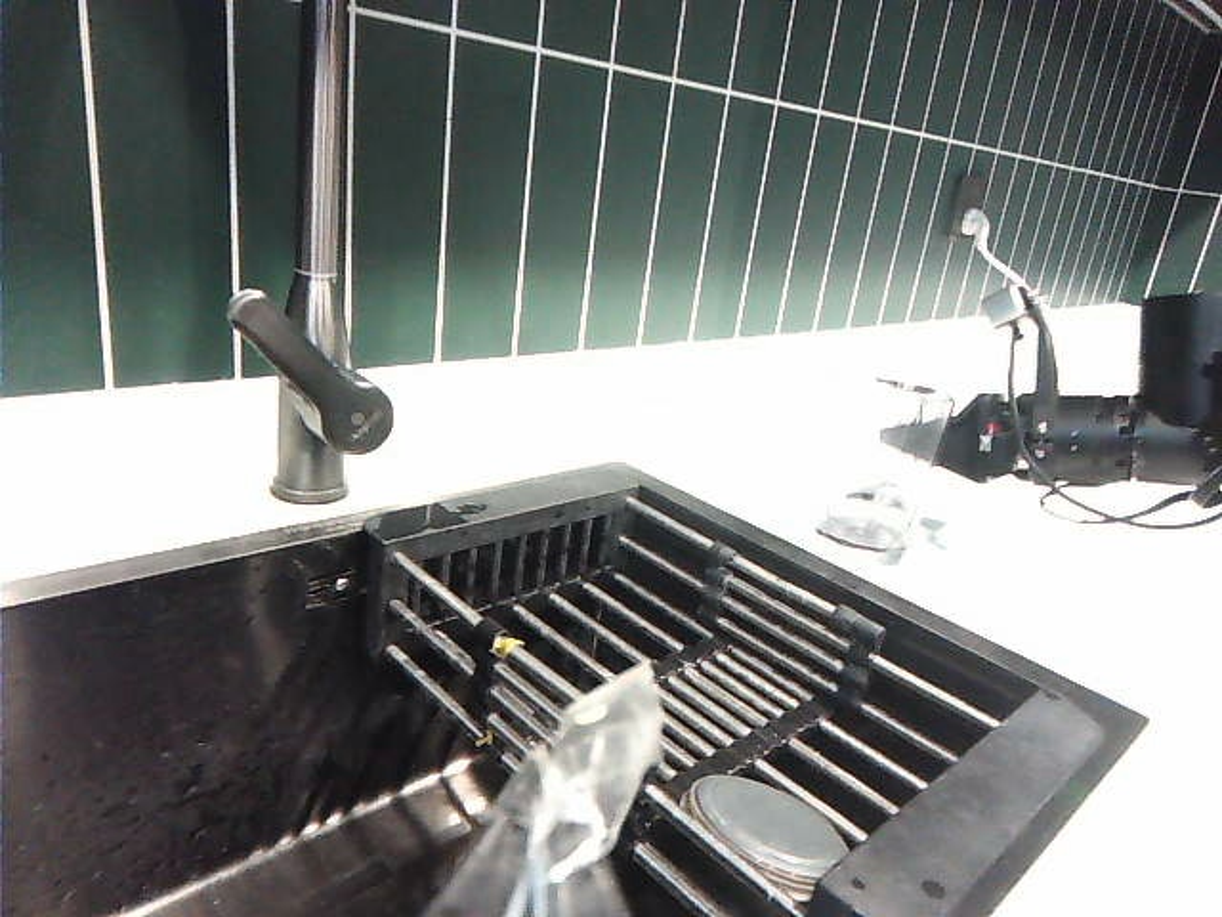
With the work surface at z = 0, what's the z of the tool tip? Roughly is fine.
The drop is 0.17 m.
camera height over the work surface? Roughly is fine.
It's 0.24 m up.
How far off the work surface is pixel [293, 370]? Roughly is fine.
Its height is 0.10 m.
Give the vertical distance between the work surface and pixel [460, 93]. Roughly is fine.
Its height is 0.26 m.
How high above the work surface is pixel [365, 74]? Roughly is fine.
It's 0.26 m up.
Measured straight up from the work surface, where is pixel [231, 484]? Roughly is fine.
It's 0.00 m up.
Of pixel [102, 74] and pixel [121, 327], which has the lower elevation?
Pixel [121, 327] is lower.
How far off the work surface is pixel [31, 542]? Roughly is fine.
Its height is 0.00 m.
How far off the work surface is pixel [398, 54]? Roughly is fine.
Its height is 0.27 m.
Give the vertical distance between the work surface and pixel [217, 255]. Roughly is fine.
It's 0.14 m up.
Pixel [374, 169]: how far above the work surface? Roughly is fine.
Its height is 0.20 m.
